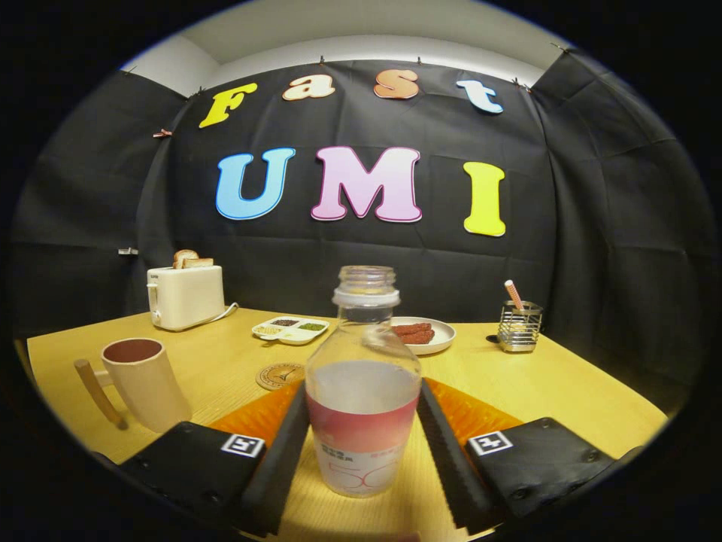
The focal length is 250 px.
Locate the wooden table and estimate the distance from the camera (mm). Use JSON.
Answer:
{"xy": [556, 384], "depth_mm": 244}

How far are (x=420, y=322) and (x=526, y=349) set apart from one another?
28.1cm

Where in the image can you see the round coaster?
[279, 375]

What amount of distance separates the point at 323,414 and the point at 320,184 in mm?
763

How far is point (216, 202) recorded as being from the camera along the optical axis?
778 millimetres

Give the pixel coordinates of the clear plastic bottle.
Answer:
(362, 384)

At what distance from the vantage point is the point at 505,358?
1.218 feet

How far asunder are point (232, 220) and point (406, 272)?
2.064 ft

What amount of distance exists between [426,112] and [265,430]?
3.413ft

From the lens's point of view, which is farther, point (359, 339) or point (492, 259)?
point (492, 259)

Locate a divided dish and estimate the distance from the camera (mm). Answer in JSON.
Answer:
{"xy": [289, 329], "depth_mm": 512}

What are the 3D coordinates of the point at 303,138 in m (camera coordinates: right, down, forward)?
(-0.211, -0.551, 0.752)

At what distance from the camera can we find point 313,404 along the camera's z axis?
4.24 inches

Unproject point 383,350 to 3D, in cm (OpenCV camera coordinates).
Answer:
(1.0, 4.3, 11.0)

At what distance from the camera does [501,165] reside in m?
0.698

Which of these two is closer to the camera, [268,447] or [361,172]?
[268,447]

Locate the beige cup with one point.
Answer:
[144,379]

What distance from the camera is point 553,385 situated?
24.3 centimetres

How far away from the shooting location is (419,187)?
28.31 inches

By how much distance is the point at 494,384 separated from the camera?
288 millimetres

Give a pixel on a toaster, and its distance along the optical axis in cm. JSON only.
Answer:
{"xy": [185, 294], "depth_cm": 47.8}

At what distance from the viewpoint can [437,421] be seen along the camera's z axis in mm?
87
